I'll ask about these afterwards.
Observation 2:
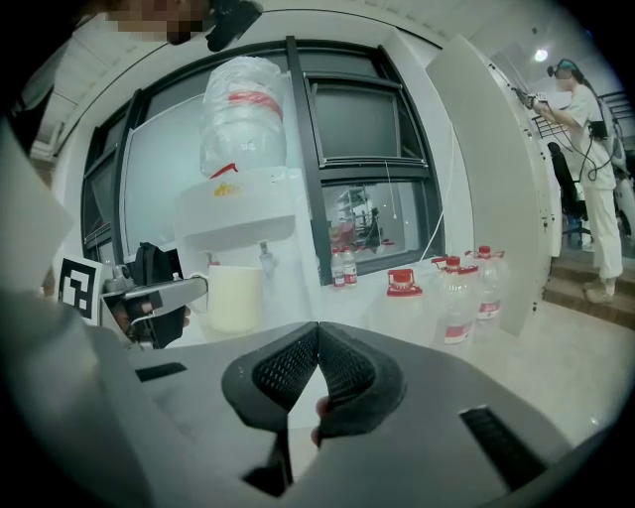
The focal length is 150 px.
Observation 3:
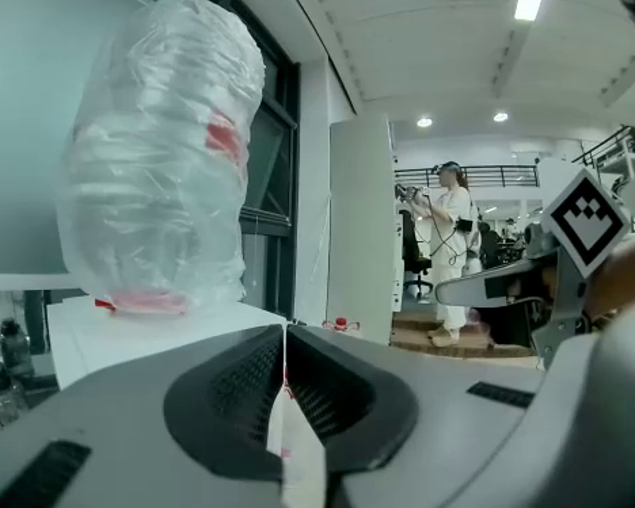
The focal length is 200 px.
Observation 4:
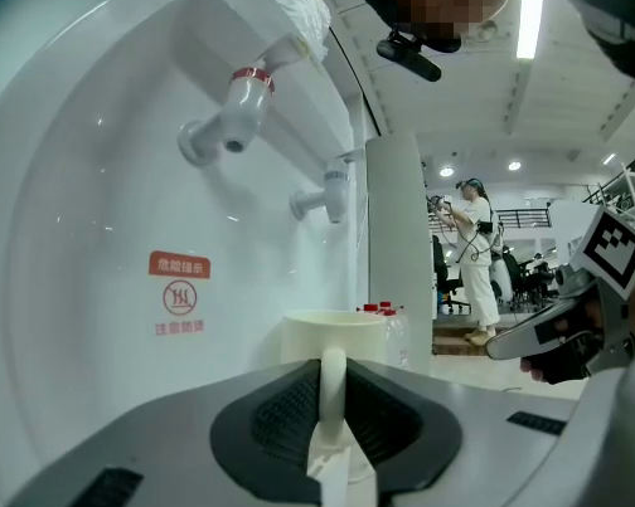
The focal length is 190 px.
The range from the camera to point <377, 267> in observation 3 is 131 centimeters.
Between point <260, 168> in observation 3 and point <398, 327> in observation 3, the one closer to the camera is point <260, 168> in observation 3.
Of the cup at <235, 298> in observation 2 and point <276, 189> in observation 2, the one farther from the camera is point <276, 189> in observation 2.
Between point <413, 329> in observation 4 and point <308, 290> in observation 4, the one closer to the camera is point <308, 290> in observation 4.
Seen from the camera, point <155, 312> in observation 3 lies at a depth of 16 centimeters.
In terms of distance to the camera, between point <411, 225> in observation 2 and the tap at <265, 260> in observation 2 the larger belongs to point <411, 225> in observation 2.
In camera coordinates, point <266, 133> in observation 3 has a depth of 132 centimeters.
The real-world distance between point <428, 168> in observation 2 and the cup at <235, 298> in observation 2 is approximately 141 centimeters.
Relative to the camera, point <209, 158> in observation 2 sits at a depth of 28 centimeters.
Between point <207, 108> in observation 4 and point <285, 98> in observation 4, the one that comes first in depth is point <207, 108> in observation 4.
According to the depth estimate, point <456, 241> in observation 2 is 85 centimeters from the camera.
